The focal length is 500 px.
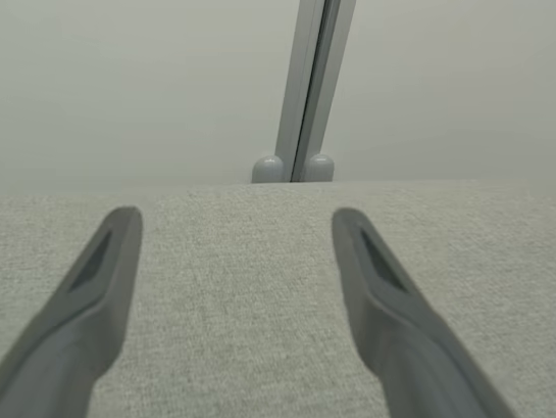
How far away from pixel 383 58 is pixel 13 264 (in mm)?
498

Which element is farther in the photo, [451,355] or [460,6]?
[460,6]

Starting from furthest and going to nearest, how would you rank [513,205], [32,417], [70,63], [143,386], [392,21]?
1. [392,21]
2. [70,63]
3. [513,205]
4. [143,386]
5. [32,417]

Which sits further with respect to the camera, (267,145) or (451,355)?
(267,145)

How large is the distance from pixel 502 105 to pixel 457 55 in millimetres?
114

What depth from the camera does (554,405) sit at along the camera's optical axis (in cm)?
18.5

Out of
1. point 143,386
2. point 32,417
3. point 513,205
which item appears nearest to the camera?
point 32,417

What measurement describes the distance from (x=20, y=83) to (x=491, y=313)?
1.572 feet

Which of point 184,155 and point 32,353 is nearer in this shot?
point 32,353

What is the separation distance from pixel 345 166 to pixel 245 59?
208mm

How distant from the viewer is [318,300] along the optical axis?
218 mm

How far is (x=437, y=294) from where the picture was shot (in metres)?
0.233

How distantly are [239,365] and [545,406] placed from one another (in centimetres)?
11.1

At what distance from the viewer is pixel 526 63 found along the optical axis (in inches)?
25.95

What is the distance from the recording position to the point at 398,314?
3.12 inches

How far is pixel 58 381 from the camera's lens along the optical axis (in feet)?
0.222

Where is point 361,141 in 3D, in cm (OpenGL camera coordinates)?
(10.9, 8.9, -65.8)

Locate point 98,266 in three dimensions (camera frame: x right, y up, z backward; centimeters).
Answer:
(-3.1, -1.0, -8.5)

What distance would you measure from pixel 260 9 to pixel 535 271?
0.386 metres

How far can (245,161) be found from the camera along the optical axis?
2.021ft

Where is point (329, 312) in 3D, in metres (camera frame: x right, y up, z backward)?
(0.021, -0.043, -0.213)

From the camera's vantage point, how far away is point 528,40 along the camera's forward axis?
0.641 meters

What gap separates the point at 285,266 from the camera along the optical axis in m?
0.240
